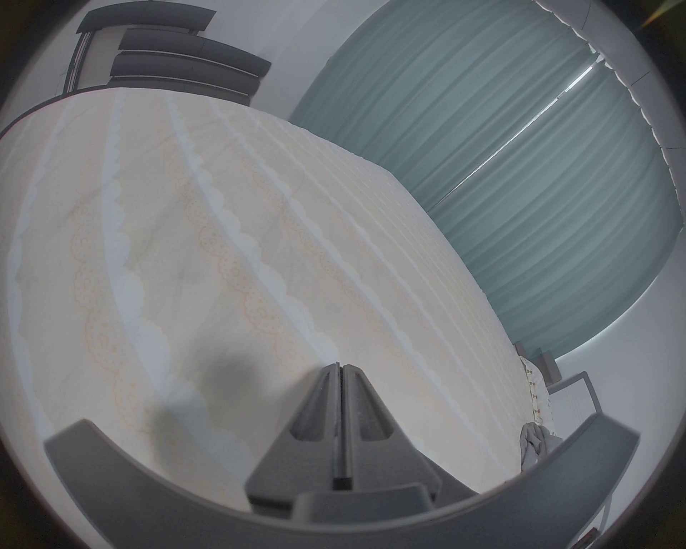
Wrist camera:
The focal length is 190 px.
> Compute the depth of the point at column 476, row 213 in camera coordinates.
106.9 centimetres
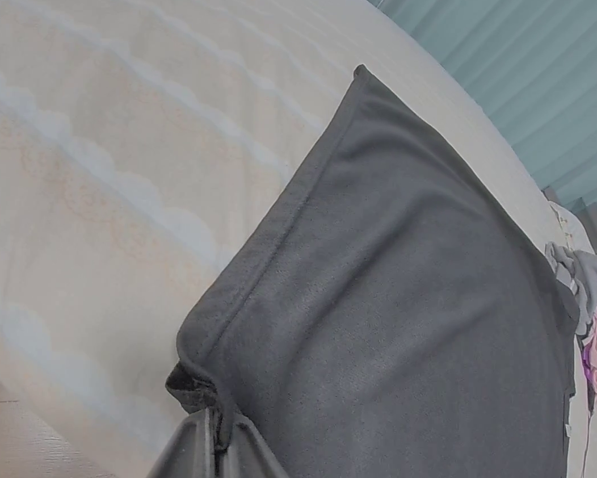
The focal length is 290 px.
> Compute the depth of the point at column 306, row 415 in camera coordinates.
11.7 centimetres
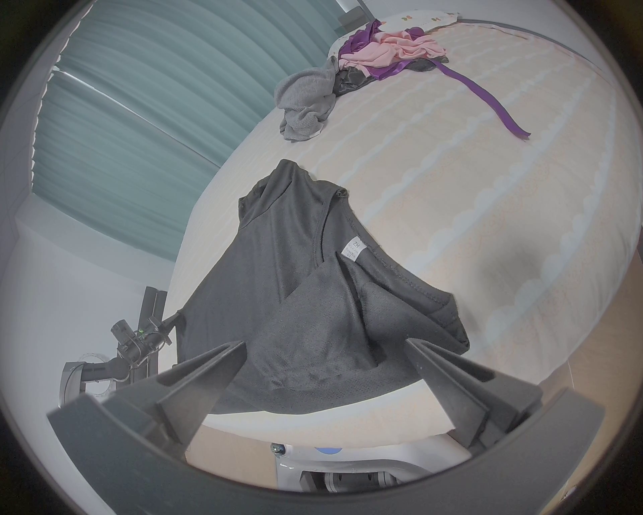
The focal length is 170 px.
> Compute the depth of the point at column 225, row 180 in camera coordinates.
72.8 centimetres
